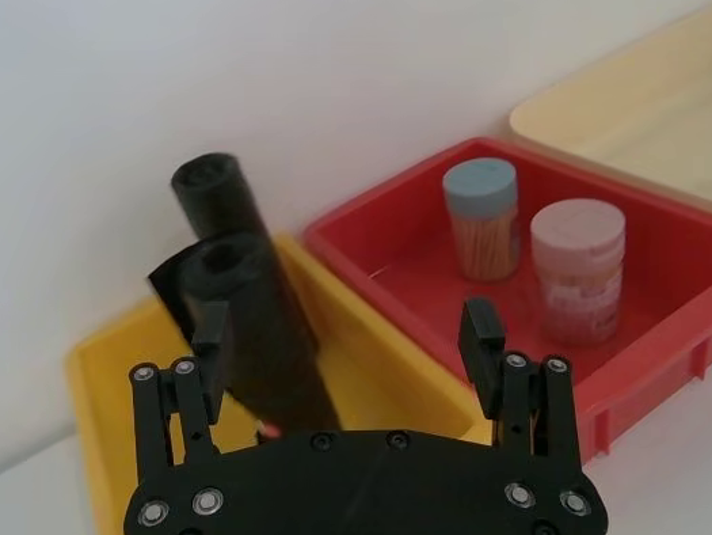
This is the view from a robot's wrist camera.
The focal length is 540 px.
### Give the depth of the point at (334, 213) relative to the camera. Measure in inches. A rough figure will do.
17 in

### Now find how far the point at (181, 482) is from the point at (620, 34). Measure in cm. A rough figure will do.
57 cm

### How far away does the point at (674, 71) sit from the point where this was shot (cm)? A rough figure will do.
57 cm

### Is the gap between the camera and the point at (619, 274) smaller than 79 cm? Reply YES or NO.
YES

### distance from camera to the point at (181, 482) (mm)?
108 mm

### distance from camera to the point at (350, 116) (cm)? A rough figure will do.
41 cm

